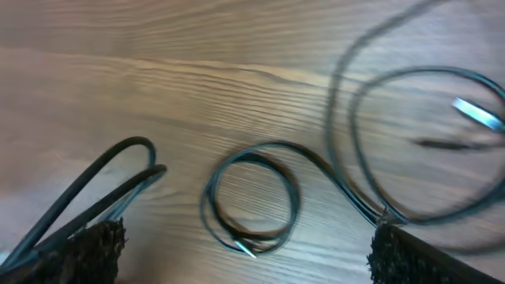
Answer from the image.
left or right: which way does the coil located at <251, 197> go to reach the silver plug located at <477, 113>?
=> Right.
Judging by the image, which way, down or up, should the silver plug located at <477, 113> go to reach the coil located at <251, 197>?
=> Down.
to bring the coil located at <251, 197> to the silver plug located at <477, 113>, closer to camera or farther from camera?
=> Closer.
